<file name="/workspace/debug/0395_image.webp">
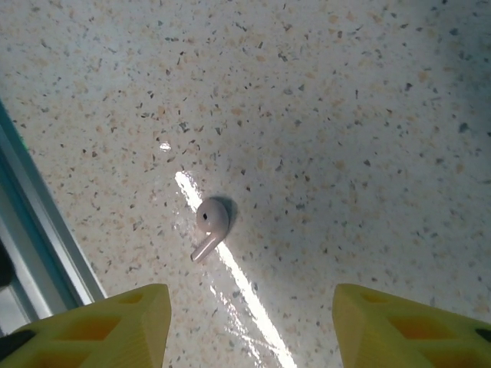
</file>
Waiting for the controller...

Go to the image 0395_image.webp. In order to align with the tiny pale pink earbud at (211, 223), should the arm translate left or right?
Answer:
left
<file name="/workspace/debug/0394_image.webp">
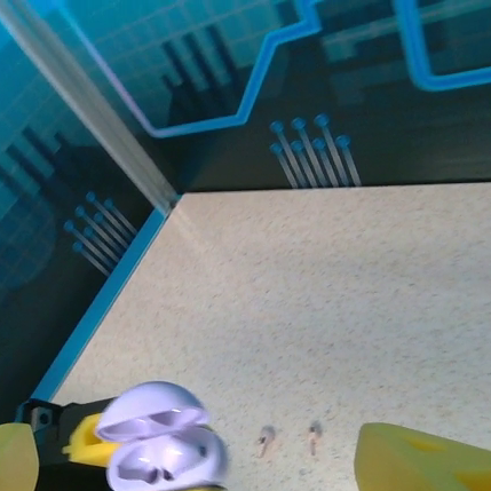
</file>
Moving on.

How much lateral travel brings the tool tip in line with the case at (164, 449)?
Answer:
1.1 cm left
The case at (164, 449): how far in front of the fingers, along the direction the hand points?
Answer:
6.0 cm
